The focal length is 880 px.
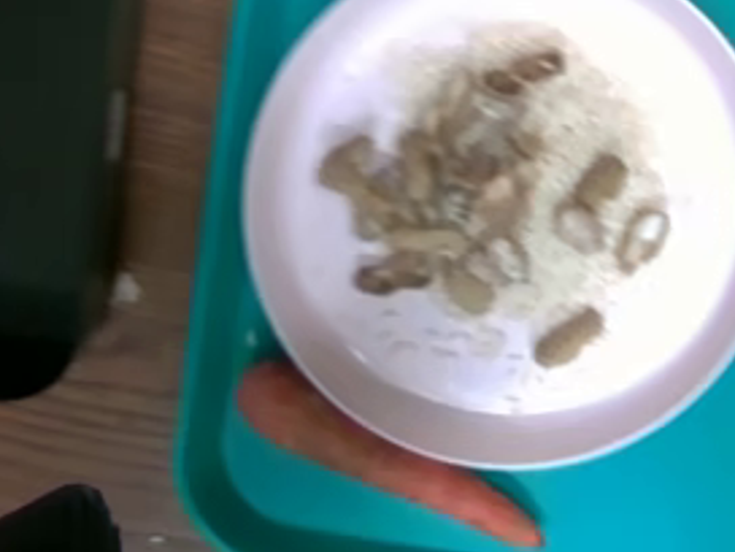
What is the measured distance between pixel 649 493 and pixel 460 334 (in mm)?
101

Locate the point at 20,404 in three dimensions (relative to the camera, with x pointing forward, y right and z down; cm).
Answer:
(36.2, -12.7, 4.7)

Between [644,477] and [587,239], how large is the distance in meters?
0.105

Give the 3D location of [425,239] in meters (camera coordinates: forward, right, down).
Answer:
(0.305, 0.021, -0.013)

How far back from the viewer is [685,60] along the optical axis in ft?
0.941

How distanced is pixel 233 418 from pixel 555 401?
12.1 centimetres

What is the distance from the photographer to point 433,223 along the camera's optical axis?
30.5 cm

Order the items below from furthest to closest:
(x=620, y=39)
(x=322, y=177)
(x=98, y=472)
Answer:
(x=98, y=472) → (x=322, y=177) → (x=620, y=39)

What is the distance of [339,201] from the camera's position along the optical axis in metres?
0.317

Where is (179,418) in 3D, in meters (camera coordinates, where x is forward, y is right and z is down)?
(0.338, -0.065, 0.051)

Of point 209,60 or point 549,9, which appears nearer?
point 549,9

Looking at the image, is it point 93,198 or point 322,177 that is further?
point 93,198

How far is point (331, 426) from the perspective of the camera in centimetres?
31.8

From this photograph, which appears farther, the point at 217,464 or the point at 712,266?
the point at 217,464

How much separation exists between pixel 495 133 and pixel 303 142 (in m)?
0.068

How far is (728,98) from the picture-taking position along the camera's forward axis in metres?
0.285

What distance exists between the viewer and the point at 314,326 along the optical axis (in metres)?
0.324

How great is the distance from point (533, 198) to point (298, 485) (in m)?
0.147

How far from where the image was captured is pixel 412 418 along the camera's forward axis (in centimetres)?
32.6

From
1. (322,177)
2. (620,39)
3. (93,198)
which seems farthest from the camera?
(93,198)

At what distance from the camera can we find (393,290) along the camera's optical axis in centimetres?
31.8

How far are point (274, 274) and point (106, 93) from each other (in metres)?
0.088

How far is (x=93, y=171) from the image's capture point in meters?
0.335
